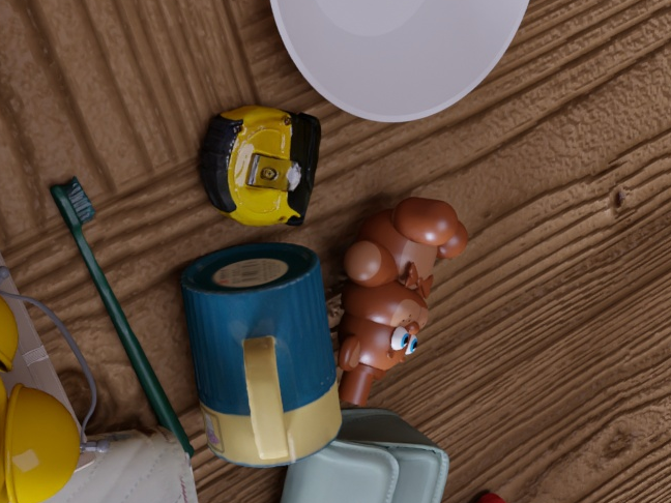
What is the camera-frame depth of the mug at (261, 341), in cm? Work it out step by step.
Edge pixels: (245, 243), (281, 466)
True size parallel to the image plane ≈ 12.6 cm
Size in the image = √((281 − 245)² + (466 − 243)²) = 226 px
Focal length ≈ 950 px
Distance = focal length × true size / size in the image = 950 × 12.6 / 226 = 53.0 cm
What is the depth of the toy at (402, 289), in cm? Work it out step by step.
Edge pixels: (441, 200), (341, 404)
True size parallel to the image plane ≈ 13.8 cm
Size in the image = √((441 − 341)² + (404 − 200)²) = 227 px
Distance = focal length × true size / size in the image = 950 × 13.8 / 227 = 57.8 cm
